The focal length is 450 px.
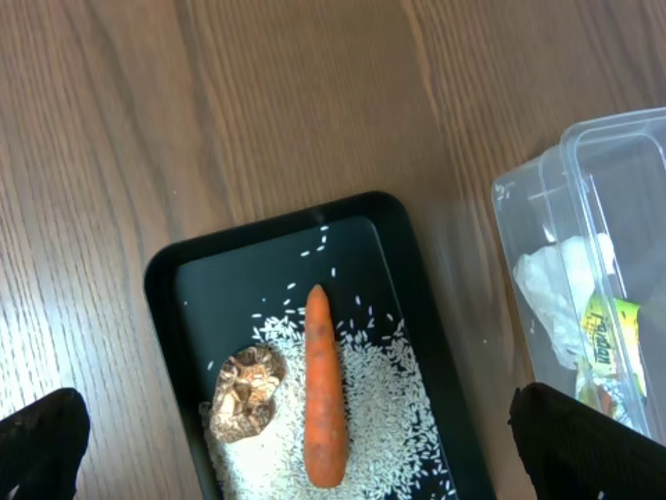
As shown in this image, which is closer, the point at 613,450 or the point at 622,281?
the point at 613,450

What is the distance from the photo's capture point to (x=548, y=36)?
17.27 inches

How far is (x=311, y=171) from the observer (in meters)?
0.35

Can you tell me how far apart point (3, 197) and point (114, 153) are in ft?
0.25

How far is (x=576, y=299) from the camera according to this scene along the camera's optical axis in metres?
0.33

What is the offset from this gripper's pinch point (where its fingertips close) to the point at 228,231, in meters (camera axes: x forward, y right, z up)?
(0.206, -0.063, 0.047)

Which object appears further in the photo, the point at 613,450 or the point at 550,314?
the point at 550,314

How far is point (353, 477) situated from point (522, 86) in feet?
1.19

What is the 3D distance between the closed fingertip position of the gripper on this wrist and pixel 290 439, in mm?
244

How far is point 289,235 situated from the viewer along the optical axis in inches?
13.28

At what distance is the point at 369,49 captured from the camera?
0.38 m

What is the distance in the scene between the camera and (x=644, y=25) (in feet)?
1.56

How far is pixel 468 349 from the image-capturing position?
0.37 meters

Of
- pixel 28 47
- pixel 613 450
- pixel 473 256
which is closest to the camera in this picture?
pixel 613 450

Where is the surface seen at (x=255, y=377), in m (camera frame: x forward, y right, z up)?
(0.304, -0.053, -0.086)

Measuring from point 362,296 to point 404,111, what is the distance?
159mm

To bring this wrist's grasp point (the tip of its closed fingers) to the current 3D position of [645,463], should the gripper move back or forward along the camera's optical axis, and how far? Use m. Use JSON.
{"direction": "back", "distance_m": 0.029}

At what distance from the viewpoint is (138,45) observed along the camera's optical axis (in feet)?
1.06

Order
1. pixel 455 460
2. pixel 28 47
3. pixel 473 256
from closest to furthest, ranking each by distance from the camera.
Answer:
pixel 28 47 → pixel 455 460 → pixel 473 256

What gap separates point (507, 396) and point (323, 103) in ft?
0.92

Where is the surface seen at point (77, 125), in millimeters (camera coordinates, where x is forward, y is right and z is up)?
(303, -180, 87)

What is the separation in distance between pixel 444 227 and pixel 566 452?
0.31 m

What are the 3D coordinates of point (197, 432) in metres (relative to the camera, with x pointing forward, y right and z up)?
(0.298, -0.092, -0.123)

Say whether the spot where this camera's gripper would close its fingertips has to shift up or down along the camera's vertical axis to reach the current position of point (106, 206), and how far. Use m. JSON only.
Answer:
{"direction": "up", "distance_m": 0.064}

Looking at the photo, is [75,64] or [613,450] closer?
[613,450]

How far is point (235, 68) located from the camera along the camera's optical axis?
1.122ft

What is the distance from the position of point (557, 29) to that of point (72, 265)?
47.2 centimetres
